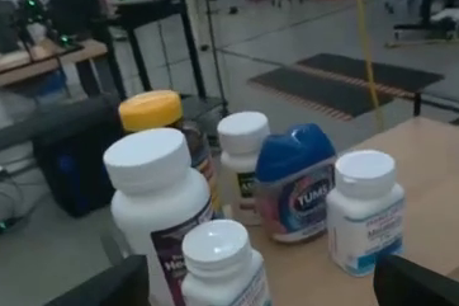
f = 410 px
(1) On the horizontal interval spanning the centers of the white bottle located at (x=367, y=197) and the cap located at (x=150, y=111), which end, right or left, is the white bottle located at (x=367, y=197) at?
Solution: Right.
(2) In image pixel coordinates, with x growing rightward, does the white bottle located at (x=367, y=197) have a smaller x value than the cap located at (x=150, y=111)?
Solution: No.
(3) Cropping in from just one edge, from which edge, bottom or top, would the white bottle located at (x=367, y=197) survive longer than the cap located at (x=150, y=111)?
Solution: Top.
